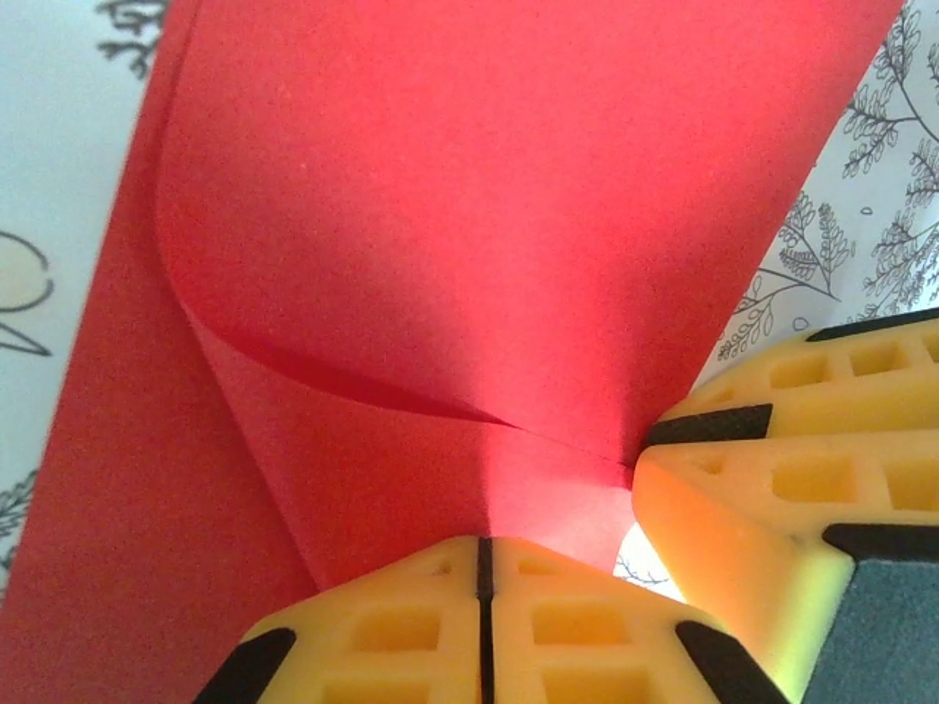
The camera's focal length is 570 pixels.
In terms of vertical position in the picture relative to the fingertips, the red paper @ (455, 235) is further up.
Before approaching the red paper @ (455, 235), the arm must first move 0 centimetres to the left and 5 centimetres up.
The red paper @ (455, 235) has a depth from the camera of 7 centimetres.
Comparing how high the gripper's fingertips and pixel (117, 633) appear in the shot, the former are higher.
